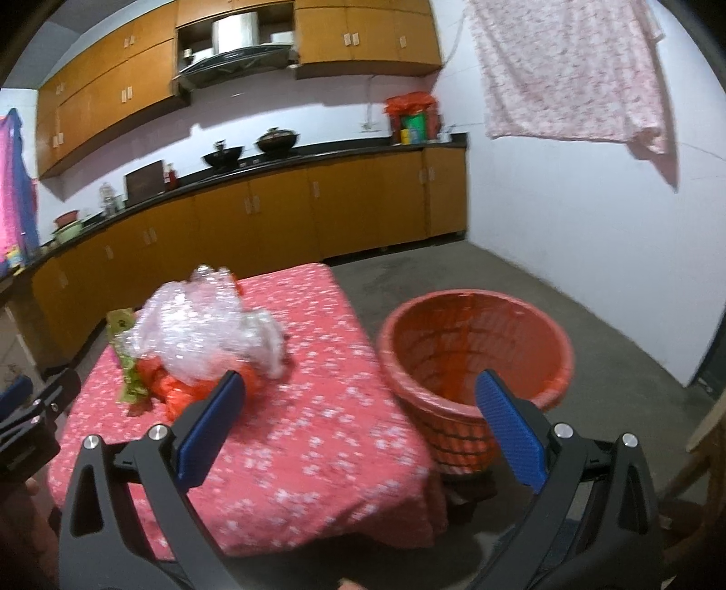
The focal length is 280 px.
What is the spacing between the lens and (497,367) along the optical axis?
0.454 metres

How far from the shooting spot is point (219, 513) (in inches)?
6.71

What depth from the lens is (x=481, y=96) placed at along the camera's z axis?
1.373 m

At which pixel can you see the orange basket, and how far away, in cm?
(472,354), 48.8 cm

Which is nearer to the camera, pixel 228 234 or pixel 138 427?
pixel 138 427

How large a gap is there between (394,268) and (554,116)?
4.434 feet

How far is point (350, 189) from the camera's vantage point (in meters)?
1.691

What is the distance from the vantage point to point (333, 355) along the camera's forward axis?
364 millimetres

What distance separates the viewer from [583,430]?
0.587m

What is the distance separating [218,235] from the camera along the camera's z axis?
158.3cm

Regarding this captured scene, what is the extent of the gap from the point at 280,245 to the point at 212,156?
2.582 ft

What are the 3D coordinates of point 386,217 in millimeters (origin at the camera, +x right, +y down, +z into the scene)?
(170, -534, 1841)

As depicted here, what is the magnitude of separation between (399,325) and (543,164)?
4.527ft

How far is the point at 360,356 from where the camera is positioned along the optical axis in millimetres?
356

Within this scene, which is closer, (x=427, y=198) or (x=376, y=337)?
(x=376, y=337)

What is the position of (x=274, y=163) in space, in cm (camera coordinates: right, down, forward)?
(-52.7, -80.4, 150.0)

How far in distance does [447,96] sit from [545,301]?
5.518ft
